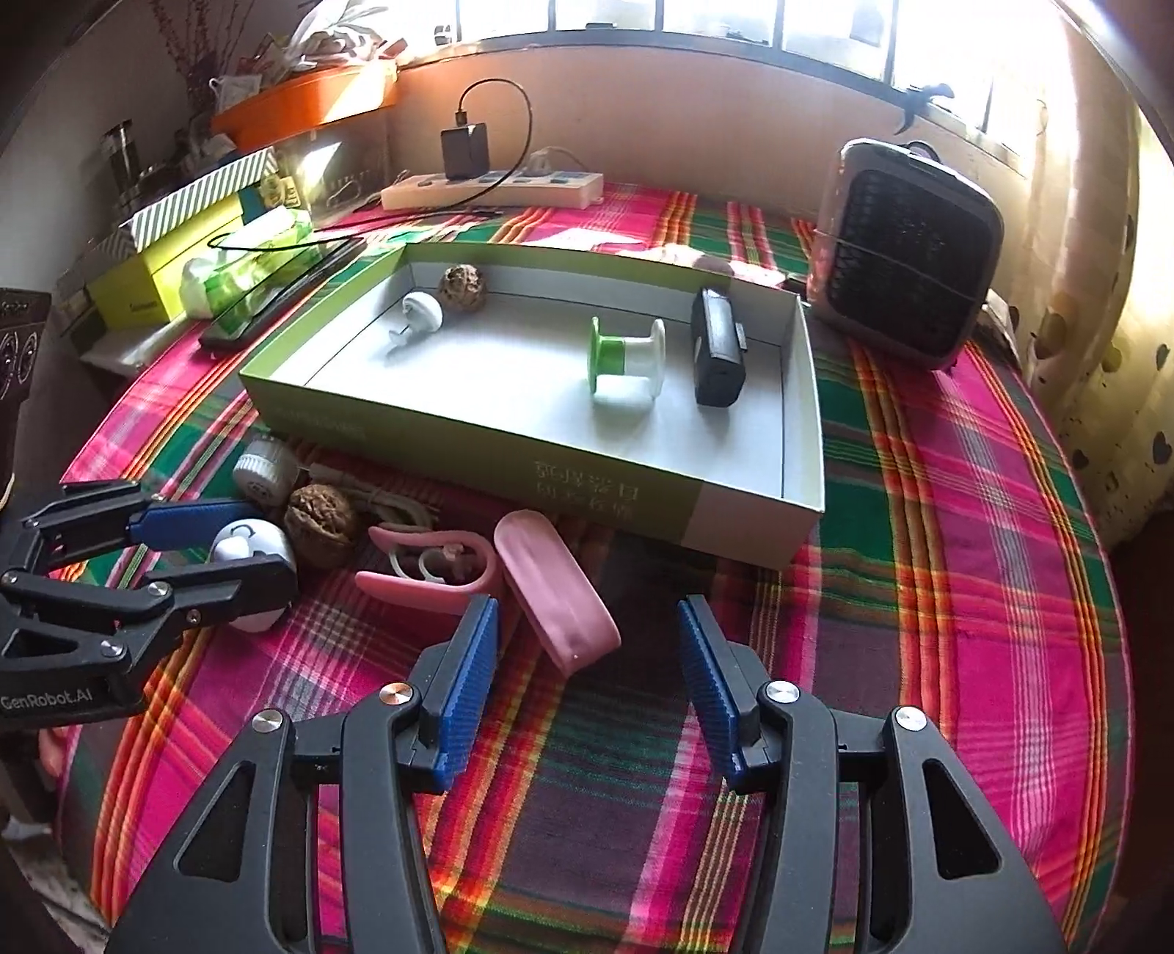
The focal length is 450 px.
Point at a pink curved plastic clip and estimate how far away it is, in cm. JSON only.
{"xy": [572, 624], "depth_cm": 11.3}
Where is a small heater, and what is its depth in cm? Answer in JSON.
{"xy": [907, 246], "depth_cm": 17.7}
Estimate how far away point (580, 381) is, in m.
0.202
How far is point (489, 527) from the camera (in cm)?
15.6
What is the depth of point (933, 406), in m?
0.207
